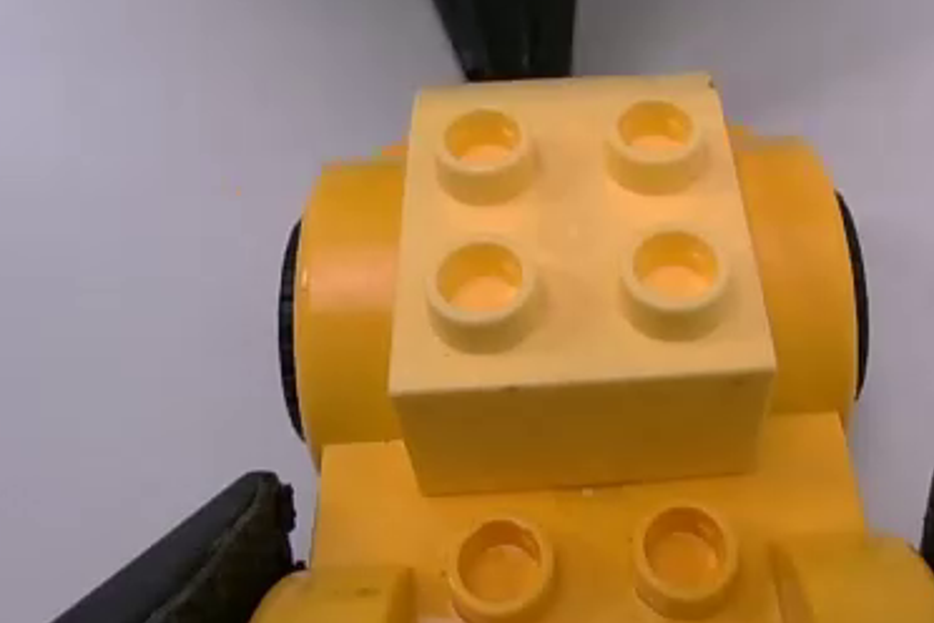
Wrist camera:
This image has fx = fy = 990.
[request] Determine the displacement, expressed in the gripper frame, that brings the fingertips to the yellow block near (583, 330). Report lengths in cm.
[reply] 0.2 cm to the left, 2.5 cm up, 0.3 cm back
